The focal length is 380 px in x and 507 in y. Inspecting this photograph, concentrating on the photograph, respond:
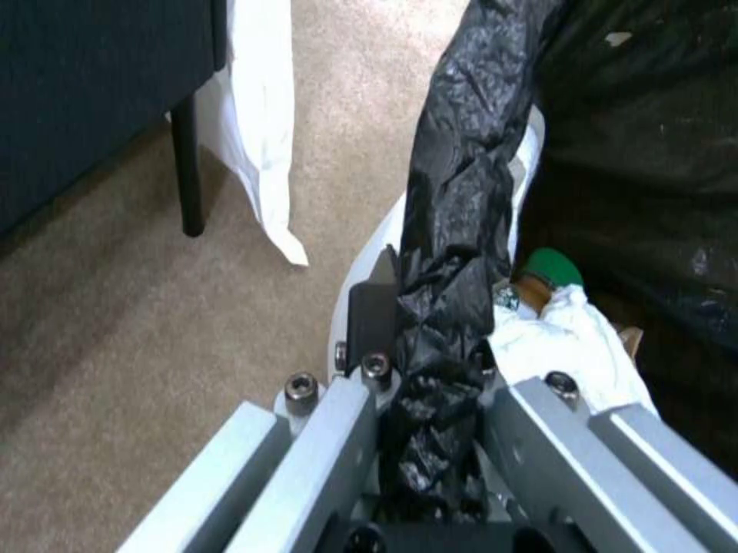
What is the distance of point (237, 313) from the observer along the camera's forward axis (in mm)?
477

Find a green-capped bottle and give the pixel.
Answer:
[550,269]

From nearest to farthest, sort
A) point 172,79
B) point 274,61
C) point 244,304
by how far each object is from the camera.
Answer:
point 172,79, point 274,61, point 244,304

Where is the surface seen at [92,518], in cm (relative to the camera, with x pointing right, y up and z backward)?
(-26.2, -17.3, -35.4)

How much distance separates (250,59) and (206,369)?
10.44 inches

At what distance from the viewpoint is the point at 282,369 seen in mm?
468

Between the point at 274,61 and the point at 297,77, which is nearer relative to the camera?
the point at 274,61

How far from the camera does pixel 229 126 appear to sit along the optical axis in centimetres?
43.8

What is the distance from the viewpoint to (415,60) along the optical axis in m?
0.821

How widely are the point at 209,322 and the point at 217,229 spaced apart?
105 millimetres

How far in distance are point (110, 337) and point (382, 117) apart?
1.666 ft

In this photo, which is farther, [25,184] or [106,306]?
[106,306]

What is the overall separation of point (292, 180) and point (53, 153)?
352mm

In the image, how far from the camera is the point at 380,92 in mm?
734

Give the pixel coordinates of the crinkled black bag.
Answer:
[453, 230]

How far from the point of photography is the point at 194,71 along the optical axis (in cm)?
33.0

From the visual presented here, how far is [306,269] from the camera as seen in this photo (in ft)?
1.740

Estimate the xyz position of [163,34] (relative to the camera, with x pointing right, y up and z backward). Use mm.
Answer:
(-158, 140, -286)

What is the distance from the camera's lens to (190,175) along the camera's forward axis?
1.428 feet
